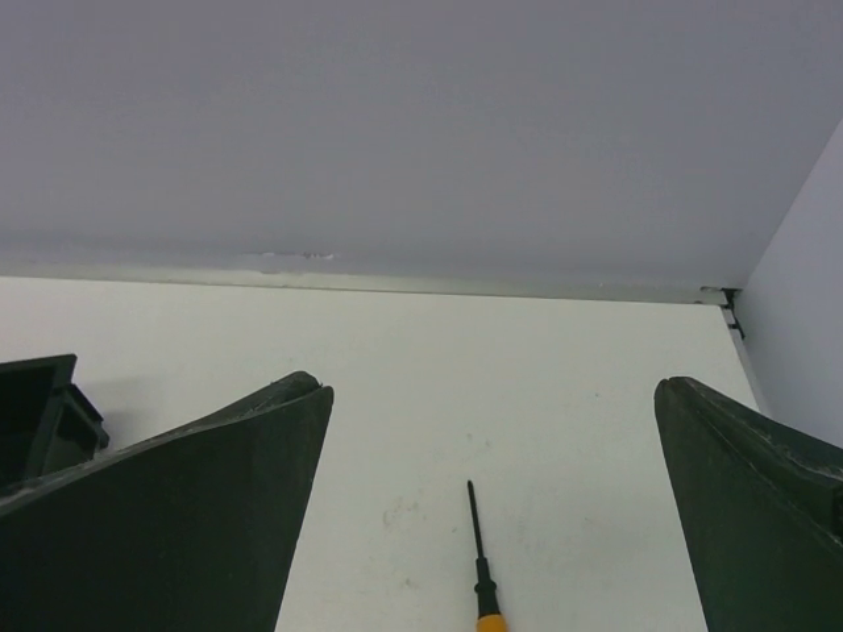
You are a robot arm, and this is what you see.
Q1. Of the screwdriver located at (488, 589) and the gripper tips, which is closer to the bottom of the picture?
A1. the screwdriver located at (488, 589)

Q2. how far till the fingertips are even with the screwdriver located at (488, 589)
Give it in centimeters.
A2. 2.7 cm

